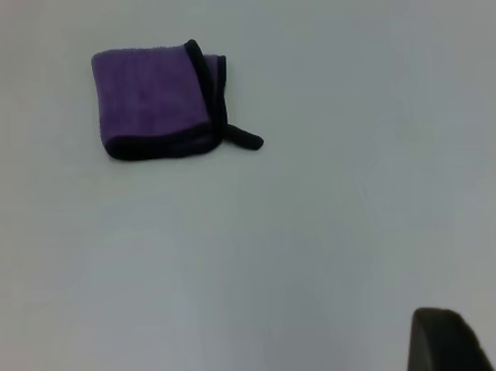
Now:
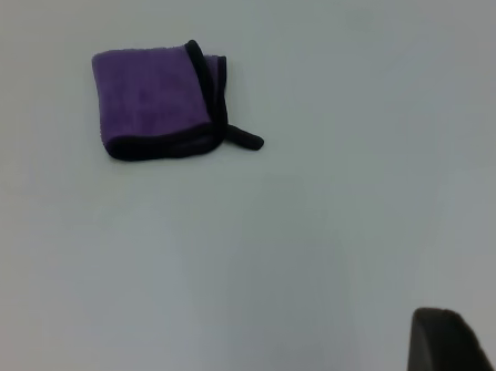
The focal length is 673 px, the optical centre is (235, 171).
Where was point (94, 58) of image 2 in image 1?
[94, 58]
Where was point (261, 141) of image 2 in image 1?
[260, 140]
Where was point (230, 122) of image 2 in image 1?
[229, 121]
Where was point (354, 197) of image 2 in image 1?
[354, 197]
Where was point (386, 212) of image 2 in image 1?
[386, 211]
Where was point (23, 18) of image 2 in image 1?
[23, 18]
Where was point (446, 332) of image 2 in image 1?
on the gripper
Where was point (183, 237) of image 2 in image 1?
[183, 237]
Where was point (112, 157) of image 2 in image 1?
[111, 157]
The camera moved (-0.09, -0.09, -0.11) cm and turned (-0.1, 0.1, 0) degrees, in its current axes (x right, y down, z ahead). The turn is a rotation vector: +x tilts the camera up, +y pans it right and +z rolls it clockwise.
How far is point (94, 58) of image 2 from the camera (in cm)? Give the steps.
In image 1: (94, 58)
Lens distortion: small
With the camera's turn undone = (94, 58) rotated by (0.1, -0.1, 0) degrees = (93, 57)
Shift in x = 93 - 94 = -1 px, too small to triangulate
Depth ≈ 61.2 cm
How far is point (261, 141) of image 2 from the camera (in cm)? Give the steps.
In image 1: (260, 140)
Lens distortion: small
With the camera's turn undone = (260, 140) rotated by (0.1, -0.1, 0) degrees = (259, 139)
Shift in x = 259 - 261 = -2 px, too small to triangulate
Depth ≈ 58.6 cm
